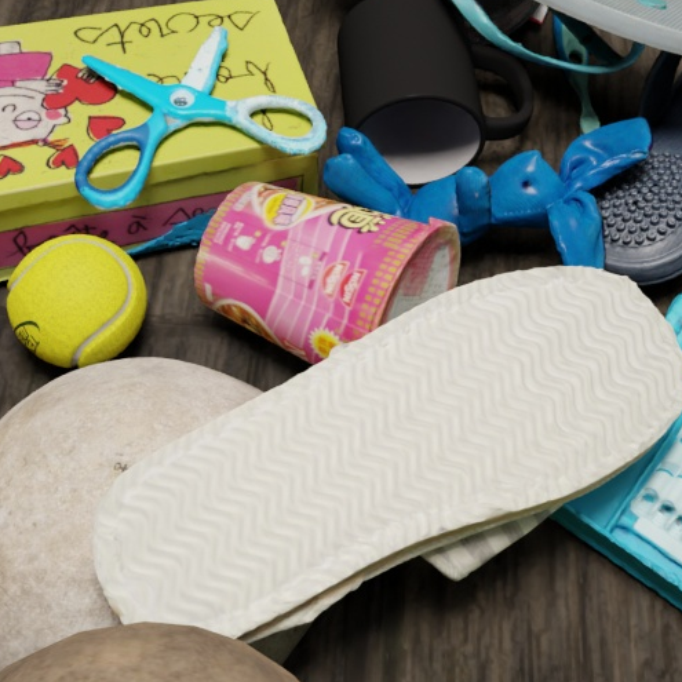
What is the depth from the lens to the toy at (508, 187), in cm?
67.7
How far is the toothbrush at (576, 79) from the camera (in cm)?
80.9
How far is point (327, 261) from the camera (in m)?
0.589
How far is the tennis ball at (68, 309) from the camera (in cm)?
62.2
